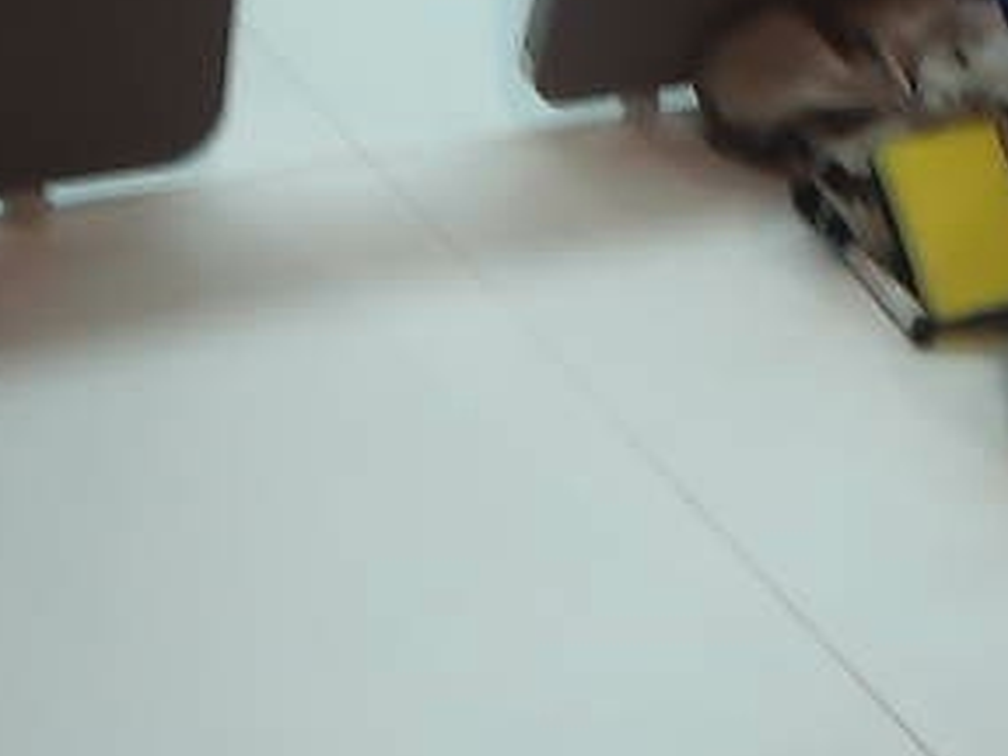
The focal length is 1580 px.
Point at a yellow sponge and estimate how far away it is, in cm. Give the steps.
Position in the image: (943, 176)
Edge pixels: (930, 130), (990, 312)
Span in pixels = sqrt((990 - 930)**2 + (312 - 130)**2) = 192 px
True span ~ 10.9 cm
Depth = focal length * true span / span in pixels = 1580 * 10.9 / 192 = 89.7 cm
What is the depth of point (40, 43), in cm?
72.4
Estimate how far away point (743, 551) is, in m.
0.72
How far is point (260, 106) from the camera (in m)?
0.94
